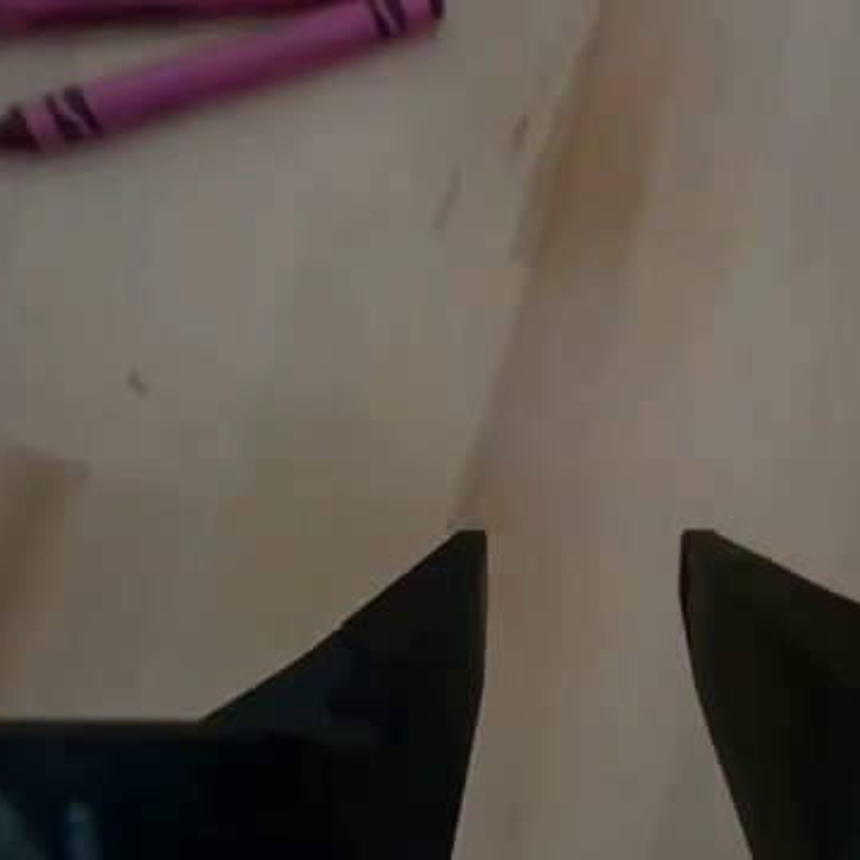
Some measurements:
Compared with the fingertips, the magenta crayon at (75, 115) sits off to the side by 3.6 in to the left.
For the fingertips to be even with the magenta crayon at (75, 115), the arm must advance 2.0 in.
Seen from the wrist camera, the magenta crayon at (75, 115) sits off the gripper axis vertically, at 2.5 in up.
